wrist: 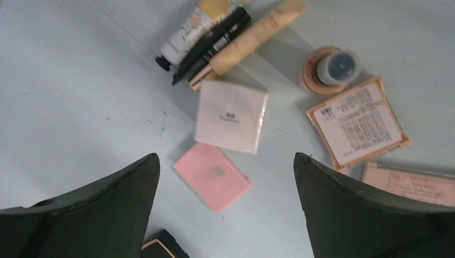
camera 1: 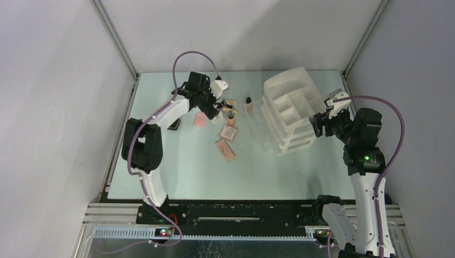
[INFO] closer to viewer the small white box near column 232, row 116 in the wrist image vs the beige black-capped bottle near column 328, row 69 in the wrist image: The beige black-capped bottle.
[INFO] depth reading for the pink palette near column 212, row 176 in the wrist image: 0.250 m.
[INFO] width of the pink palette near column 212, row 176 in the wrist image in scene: 0.074 m.
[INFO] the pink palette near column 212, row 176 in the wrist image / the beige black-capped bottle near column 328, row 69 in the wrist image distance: 0.163 m.
